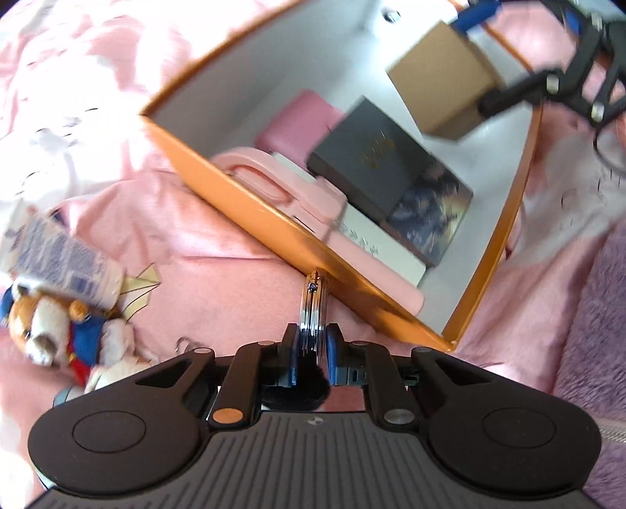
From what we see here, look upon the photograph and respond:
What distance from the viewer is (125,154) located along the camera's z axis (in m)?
0.245

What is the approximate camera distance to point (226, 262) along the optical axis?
0.807 ft

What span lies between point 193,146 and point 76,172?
145mm

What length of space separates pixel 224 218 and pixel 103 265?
11.9 cm

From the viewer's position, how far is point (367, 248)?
0.241 meters

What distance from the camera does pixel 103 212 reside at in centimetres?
22.4

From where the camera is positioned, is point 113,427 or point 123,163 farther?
point 123,163

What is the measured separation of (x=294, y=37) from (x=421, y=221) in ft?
0.706

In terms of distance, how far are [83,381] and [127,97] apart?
0.262 meters

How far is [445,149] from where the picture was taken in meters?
0.297

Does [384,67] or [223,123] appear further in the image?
[384,67]

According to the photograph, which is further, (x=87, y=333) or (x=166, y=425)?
(x=87, y=333)

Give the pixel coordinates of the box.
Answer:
[250, 195]

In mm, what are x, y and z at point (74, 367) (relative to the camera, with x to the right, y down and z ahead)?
(-201, 88, 171)

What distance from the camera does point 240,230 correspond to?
0.831 feet

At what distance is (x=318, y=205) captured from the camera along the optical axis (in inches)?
7.91

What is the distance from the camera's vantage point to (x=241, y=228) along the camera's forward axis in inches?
9.97

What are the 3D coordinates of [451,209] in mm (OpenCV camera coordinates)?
(130, -49, 252)
